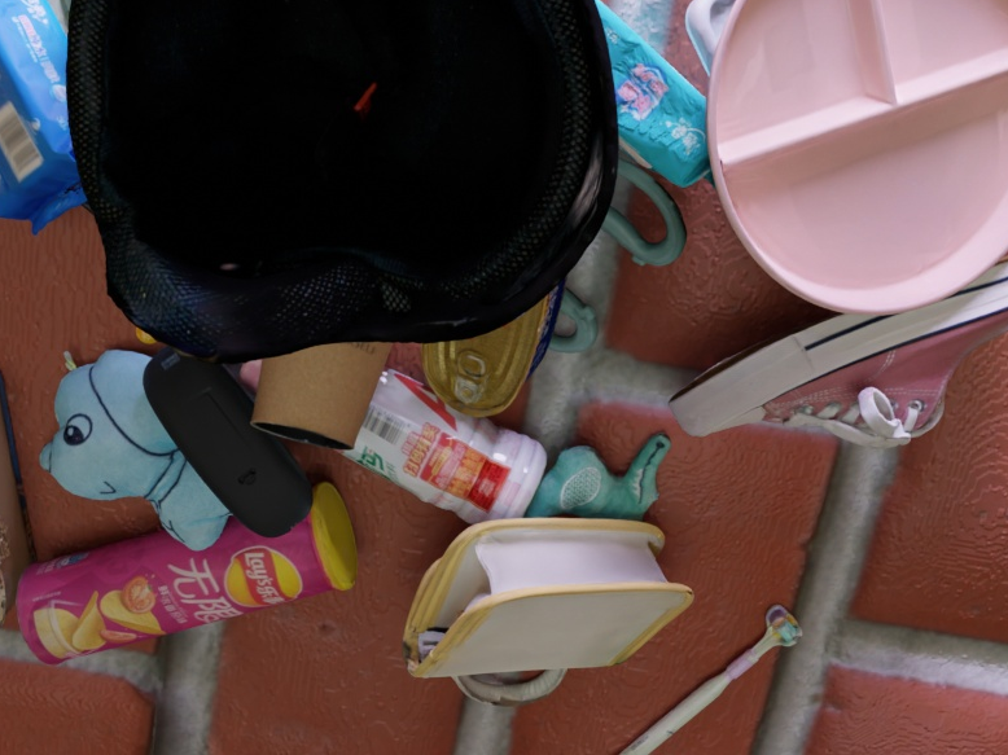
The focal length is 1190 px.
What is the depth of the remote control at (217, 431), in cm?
71.3
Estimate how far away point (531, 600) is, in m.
0.74
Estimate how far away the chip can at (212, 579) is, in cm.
78.2
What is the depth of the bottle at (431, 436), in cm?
75.4
